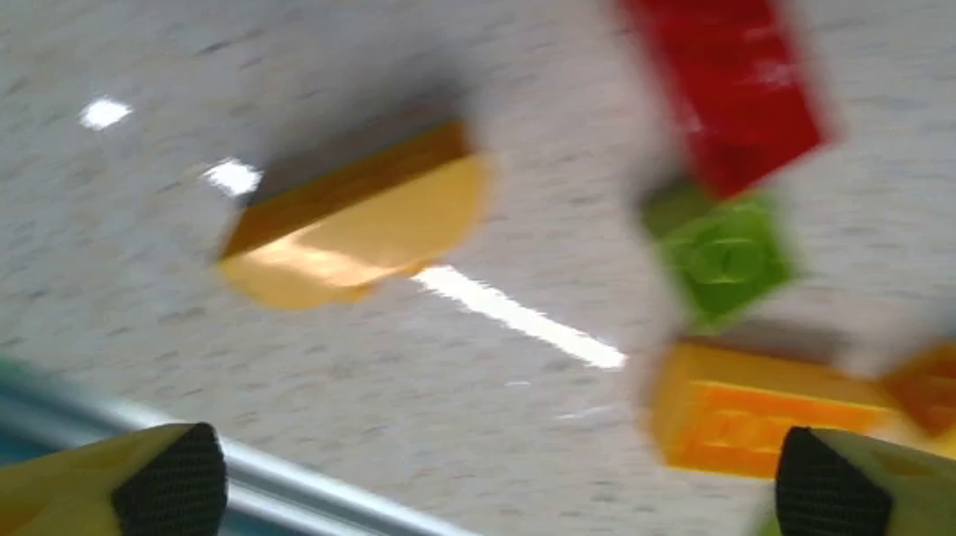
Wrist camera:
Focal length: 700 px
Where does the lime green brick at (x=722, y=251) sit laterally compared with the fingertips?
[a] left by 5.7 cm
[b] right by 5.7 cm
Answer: b
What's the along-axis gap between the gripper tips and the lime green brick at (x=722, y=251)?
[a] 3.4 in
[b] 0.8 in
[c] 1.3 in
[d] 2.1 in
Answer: a
